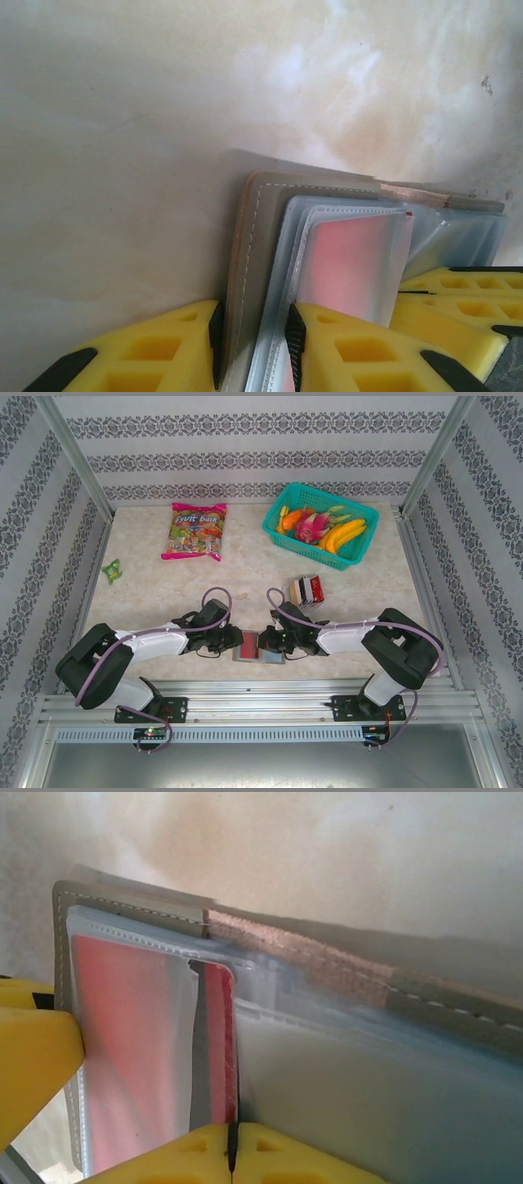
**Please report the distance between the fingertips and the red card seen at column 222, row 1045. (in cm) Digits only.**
2.3

